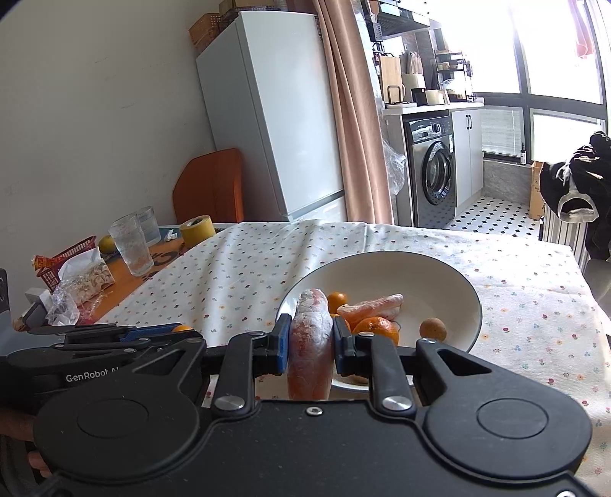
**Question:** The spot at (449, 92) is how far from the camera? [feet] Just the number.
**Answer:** 6.5

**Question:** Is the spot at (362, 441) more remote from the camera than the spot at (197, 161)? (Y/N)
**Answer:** N

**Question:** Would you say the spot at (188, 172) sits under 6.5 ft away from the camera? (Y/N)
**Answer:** Y

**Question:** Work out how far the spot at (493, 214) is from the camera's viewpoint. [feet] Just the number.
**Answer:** 6.6

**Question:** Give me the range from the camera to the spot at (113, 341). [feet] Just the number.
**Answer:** 0.6

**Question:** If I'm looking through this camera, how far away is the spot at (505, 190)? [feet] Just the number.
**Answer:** 7.1

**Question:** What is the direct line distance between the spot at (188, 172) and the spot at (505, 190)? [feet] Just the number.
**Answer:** 8.4

